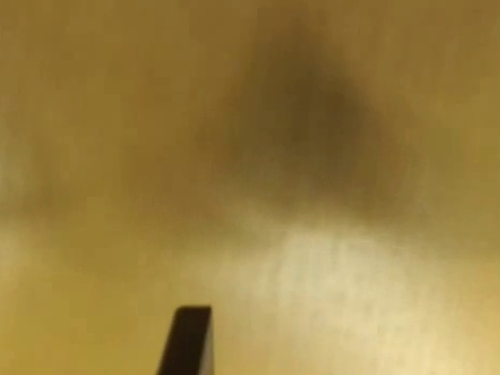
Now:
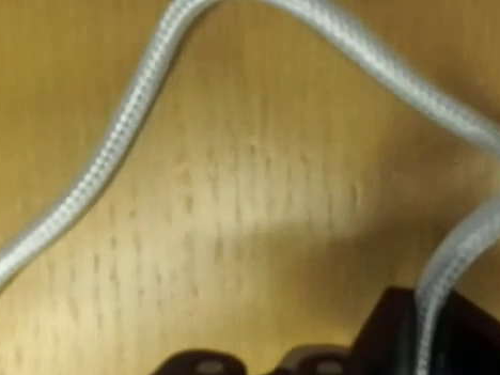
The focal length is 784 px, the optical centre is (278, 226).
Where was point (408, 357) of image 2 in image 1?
on the gripper
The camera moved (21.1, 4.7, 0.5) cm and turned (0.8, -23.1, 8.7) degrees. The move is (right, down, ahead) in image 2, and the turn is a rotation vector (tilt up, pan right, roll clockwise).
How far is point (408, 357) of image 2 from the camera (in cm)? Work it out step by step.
In image 1: it moves with the camera, so can't triangulate
Estimated depth ≈ 13.2 cm
